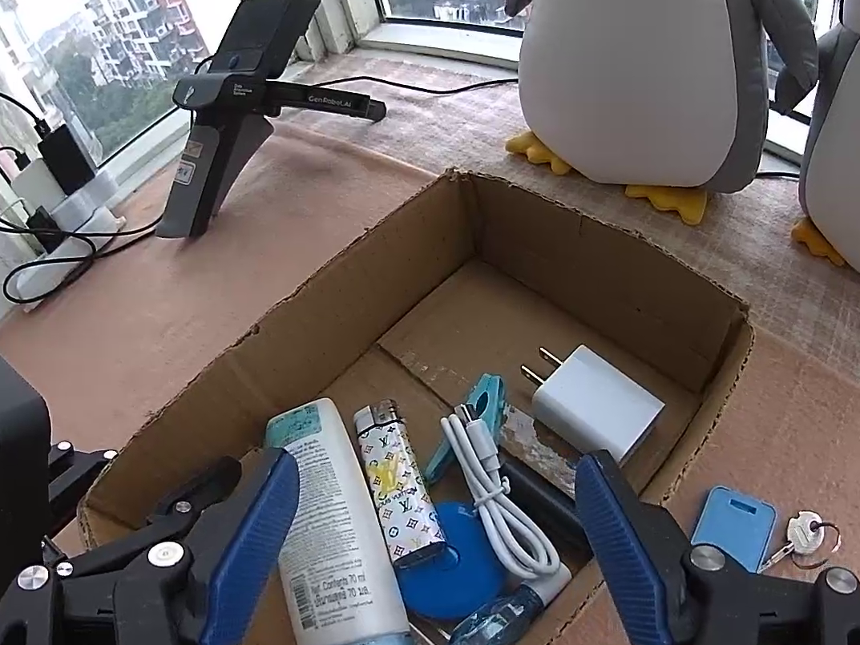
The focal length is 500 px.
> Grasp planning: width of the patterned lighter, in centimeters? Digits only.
2
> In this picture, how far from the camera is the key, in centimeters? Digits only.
16
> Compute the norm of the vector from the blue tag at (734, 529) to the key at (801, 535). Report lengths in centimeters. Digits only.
4
